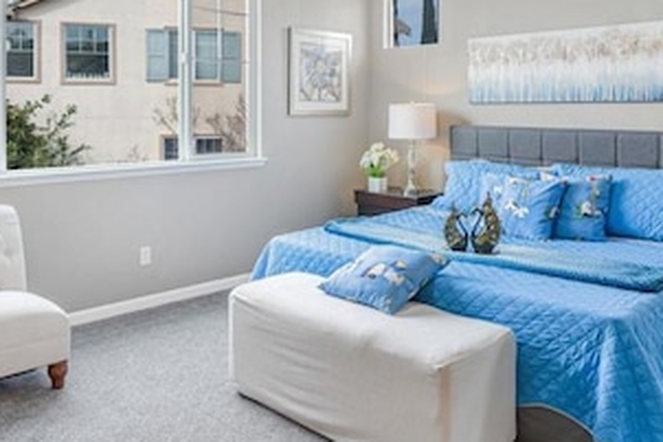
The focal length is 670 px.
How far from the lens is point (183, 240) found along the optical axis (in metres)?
4.76

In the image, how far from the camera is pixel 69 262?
419cm

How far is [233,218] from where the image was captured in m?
5.04

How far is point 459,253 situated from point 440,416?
1069 mm

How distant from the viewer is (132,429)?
2.97m

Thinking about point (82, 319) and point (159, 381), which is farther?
point (82, 319)

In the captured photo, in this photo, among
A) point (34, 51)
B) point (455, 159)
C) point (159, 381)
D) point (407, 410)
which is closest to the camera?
point (407, 410)

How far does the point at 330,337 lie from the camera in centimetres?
274

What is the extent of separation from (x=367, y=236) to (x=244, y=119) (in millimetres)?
1872

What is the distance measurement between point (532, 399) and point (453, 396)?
1.46ft

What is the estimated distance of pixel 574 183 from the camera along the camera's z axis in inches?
153

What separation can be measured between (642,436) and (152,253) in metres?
3.21

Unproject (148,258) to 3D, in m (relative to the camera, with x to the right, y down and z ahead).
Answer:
(-1.23, 0.23, 4.58)

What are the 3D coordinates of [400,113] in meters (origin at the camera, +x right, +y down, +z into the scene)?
(0.54, -0.85, 5.15)

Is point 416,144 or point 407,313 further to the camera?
point 416,144

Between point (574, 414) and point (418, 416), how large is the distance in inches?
22.9

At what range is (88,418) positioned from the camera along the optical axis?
3.06 m

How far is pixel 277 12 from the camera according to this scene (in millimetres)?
5096

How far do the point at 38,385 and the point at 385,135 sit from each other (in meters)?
3.49

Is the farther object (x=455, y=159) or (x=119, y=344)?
(x=455, y=159)

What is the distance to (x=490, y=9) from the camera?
4.95 m

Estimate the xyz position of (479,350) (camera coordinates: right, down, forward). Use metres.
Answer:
(0.53, 0.45, 2.49)

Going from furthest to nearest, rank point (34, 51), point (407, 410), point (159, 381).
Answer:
point (34, 51), point (159, 381), point (407, 410)
